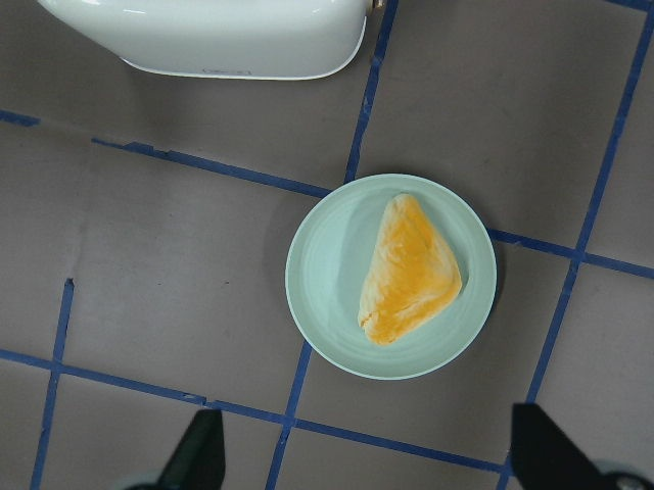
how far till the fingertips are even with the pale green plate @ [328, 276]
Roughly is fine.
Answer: Close to 31 centimetres.
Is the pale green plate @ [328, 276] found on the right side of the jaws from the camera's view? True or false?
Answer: False
